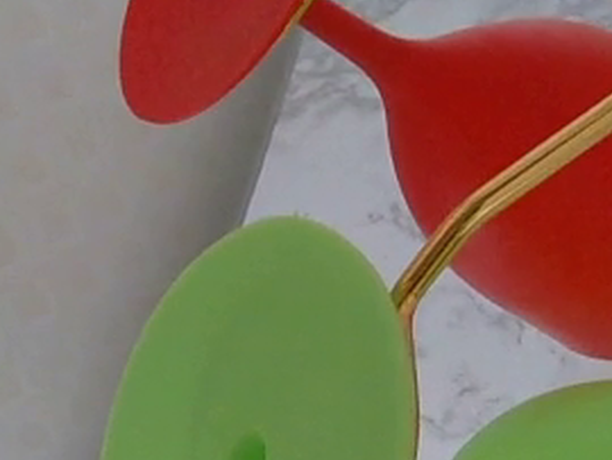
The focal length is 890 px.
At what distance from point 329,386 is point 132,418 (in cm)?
5.0

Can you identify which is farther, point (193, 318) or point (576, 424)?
point (576, 424)

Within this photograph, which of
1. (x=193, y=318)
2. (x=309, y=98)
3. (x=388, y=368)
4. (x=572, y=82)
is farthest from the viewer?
(x=309, y=98)

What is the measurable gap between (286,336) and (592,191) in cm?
13.0

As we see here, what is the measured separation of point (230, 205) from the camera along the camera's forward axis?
0.790m

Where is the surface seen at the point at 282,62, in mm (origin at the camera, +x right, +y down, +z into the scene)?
(-22, -141, 786)

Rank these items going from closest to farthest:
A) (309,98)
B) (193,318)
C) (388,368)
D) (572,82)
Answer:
(388,368) < (193,318) < (572,82) < (309,98)

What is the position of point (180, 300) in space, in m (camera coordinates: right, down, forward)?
(-0.022, 0.013, 0.156)

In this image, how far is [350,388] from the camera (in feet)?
0.396

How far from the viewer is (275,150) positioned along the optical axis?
2.340 ft

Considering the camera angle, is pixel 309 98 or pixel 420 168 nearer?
pixel 420 168

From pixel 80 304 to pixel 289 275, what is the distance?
60.5 centimetres

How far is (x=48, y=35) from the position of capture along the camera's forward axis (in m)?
0.688

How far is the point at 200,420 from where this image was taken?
0.478 feet

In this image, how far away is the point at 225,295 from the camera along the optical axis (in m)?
0.149

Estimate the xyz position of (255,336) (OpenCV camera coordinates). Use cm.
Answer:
(-0.8, 1.7, 14.1)

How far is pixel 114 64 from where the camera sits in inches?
28.52

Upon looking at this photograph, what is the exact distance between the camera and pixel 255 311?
142 mm

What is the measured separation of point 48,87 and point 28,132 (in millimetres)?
39

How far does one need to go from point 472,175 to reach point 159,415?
0.110m

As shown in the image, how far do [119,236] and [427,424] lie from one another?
337mm

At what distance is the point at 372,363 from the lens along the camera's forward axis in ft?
0.388
